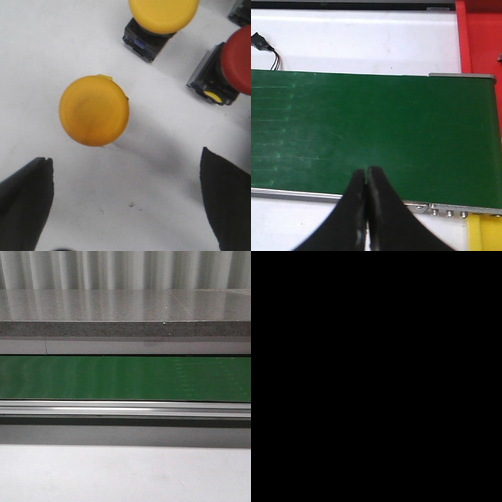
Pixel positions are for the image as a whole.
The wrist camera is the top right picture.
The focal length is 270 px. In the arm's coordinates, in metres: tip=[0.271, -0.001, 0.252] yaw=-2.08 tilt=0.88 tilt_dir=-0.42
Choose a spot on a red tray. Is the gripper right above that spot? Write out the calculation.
Red tray: pixel (484, 70)
Going straight down, the gripper lands at: (389, 233)
Offset right in the picture ≈ 0.151 m
Offset up in the picture ≈ 0.223 m
Picture right, in the arm's axes = (cos(yaw), sin(yaw)) = (cos(-2.08), sin(-2.08)) = (-0.487, -0.873)
Picture up, in the arm's axes = (-sin(yaw), cos(yaw)) = (0.873, -0.487)
Move = offset right × picture right + offset up × picture up = 0.151 × (-0.487, -0.873) + 0.223 × (0.873, -0.487) = (0.121, -0.240) m
New position = tip + move = (0.271, -0.001) + (0.121, -0.240) = (0.392, -0.241) m
Length of the move = √(0.121² + (-0.240)²) = 0.269 m
Lined up (within 0.02 m)? 0.269 ≥ 0.02, so no
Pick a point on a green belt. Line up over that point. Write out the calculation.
Green belt: pixel (345, 132)
Going straight down, the gripper lands at: (389, 233)
Offset right in the picture ≈ -0.043 m
Offset up in the picture ≈ 0.106 m
Picture right, in the arm's axes = (cos(yaw), sin(yaw)) = (cos(-2.08), sin(-2.08)) = (-0.487, -0.873)
Picture up, in the arm's axes = (-sin(yaw), cos(yaw)) = (0.873, -0.487)
Move = offset right × picture right + offset up × picture up = -0.043 × (-0.487, -0.873) + 0.106 × (0.873, -0.487) = (0.113, -0.014) m
New position = tip + move = (0.271, -0.001) + (0.113, -0.014) = (0.384, -0.015) m
Length of the move = √(0.113² + (-0.014)²) = 0.114 m
Lined up to begin with (within 0.02 m)? 0.114 ≥ 0.02, so no
